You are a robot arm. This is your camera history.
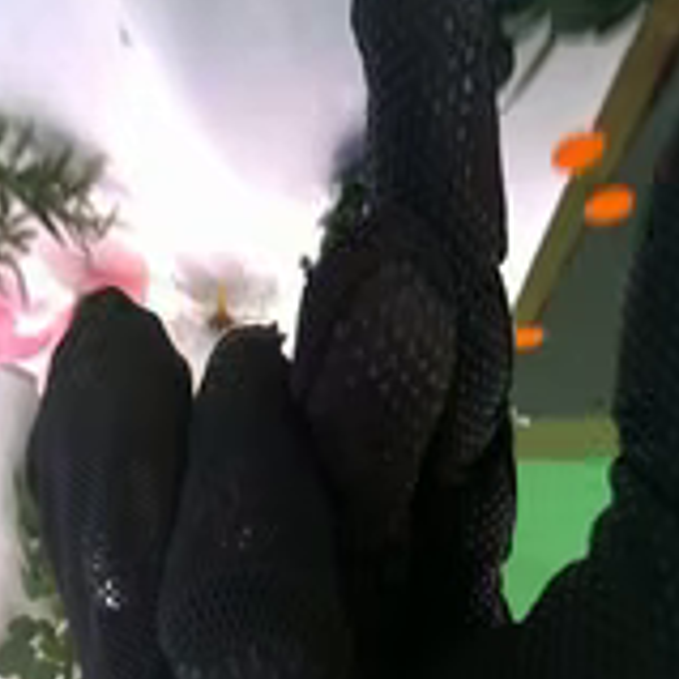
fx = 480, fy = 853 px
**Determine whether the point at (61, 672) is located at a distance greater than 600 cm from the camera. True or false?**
false

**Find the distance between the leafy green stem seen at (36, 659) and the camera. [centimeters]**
about 266.9 cm

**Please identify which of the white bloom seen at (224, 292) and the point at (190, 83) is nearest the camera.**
the point at (190, 83)

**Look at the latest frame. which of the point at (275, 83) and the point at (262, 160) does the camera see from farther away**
the point at (262, 160)

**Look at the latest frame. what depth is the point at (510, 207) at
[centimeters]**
about 16.0 cm

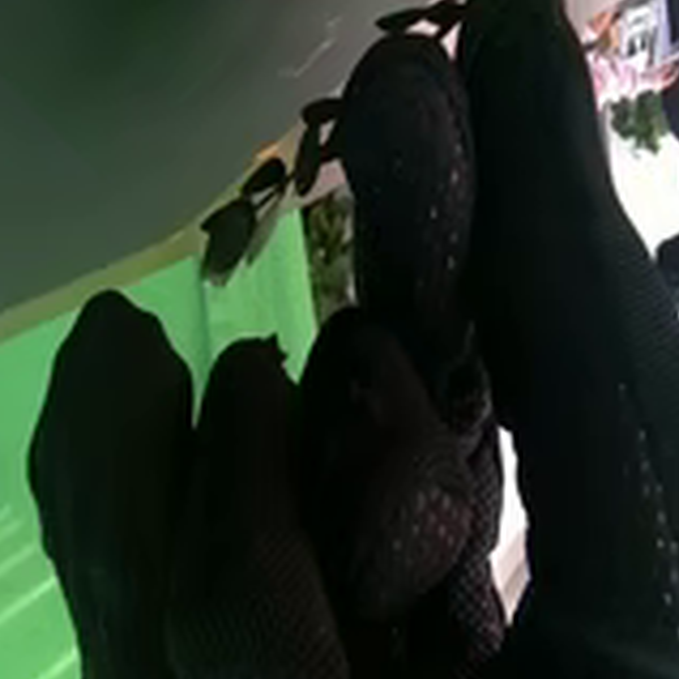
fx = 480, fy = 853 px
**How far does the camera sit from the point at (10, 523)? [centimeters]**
about 96.8 cm

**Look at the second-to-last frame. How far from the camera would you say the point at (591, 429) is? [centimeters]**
about 38.1 cm

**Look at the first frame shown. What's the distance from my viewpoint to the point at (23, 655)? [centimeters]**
about 264.2 cm

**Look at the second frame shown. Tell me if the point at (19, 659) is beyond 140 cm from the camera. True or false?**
false

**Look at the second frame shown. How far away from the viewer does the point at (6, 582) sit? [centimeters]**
about 95.7 cm

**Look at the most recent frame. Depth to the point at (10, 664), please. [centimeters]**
about 95.2 cm

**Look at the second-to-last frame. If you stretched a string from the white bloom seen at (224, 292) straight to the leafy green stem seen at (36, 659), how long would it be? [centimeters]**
about 318.7 cm

